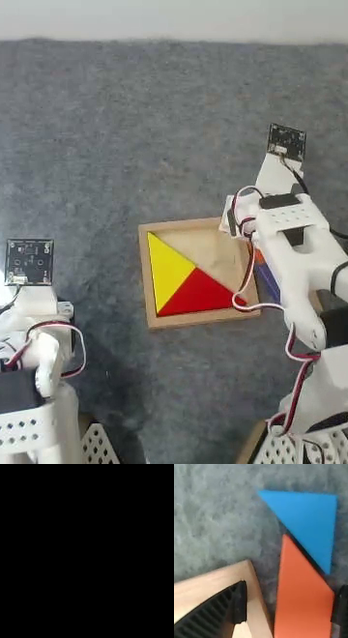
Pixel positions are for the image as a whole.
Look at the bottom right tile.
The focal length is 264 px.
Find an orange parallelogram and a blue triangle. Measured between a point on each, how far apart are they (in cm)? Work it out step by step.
Orange parallelogram: at (303, 612), depth ~ 12.3 cm
Blue triangle: at (304, 520), depth ~ 11.3 cm
Difference in the image plane ~ 4.2 cm
Depth difference = 12.3 - 11.3 = 1.0 cm
Straight-line distance = sqrt(difference in the image plane**2 + depth difference**2) = sqrt(4.2**2 + 1.0**2) = 4.3 cm
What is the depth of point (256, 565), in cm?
12.5
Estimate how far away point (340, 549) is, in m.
0.117
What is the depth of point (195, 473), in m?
0.124
